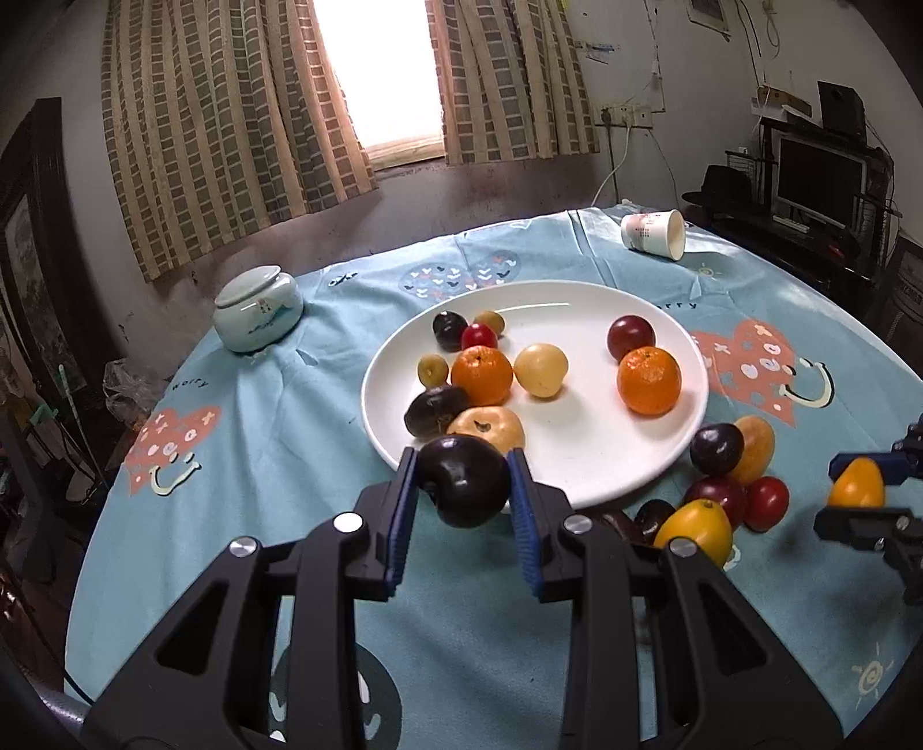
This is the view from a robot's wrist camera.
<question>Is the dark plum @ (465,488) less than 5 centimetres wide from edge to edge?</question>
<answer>yes</answer>
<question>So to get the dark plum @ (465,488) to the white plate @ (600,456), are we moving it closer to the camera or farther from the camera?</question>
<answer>farther</answer>
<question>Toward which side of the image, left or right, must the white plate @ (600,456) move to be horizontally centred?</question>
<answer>left</answer>
